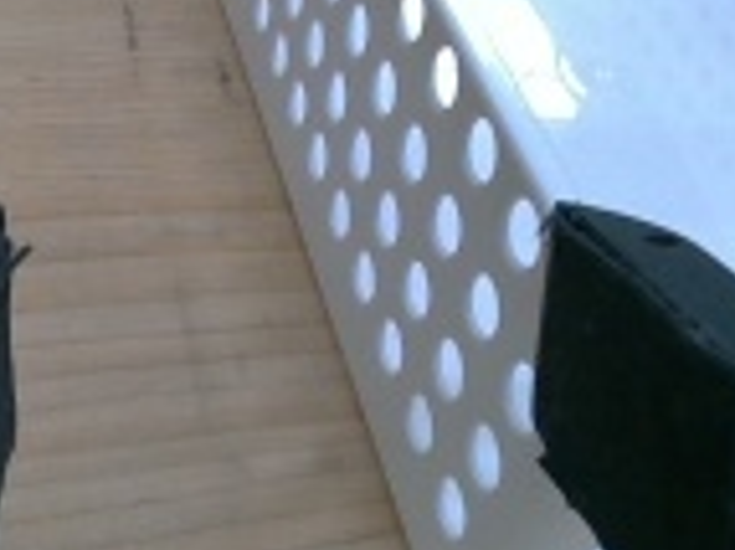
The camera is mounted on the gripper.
Depth of the basket at (408, 182) from the viewer, in millimeters? Answer: 184
Depth of the surface at (650, 254) from the viewer, in millimeters? Answer: 96
Depth of the surface at (598, 146) from the viewer, in millimeters? Answer: 283
Depth of the surface at (192, 346) from the viewer, in millimeters? Answer: 209
